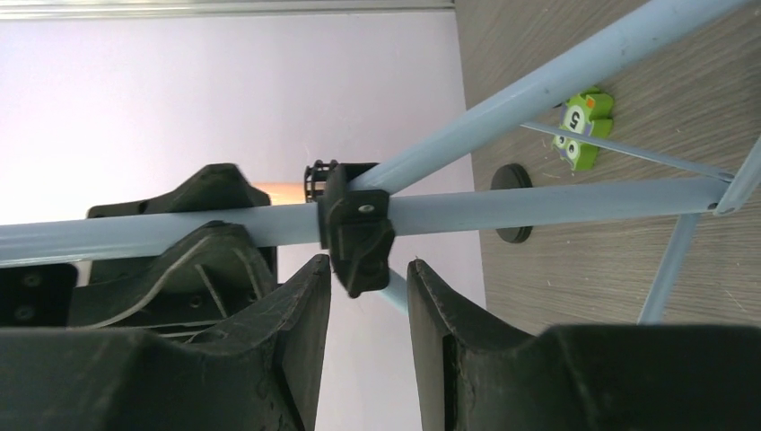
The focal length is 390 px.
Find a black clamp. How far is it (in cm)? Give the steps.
Location: (357, 233)
Edge pixels: (339, 163), (374, 290)
Size in pixels = √((374 - 339)² + (290 - 163)²) = 132 px
Actual size ≈ 6.0 cm
Depth = focal length · actual size / size in pixels = 390 · 6.0 / 132 = 17.7 cm
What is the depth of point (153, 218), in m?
0.172
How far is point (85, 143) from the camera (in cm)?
71.3
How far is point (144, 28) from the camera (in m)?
0.740
